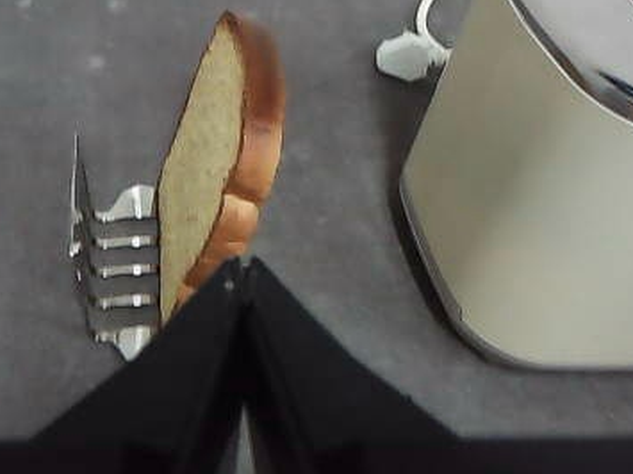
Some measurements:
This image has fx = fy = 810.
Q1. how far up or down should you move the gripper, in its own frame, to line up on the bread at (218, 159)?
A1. Down: 6.4 cm.

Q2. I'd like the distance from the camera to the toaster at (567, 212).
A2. Approximately 33.3 cm.

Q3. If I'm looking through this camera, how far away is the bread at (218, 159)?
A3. Approximately 34.3 cm.

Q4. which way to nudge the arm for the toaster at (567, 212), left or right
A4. Right.

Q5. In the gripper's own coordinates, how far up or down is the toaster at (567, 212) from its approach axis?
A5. Down: 8.1 cm.

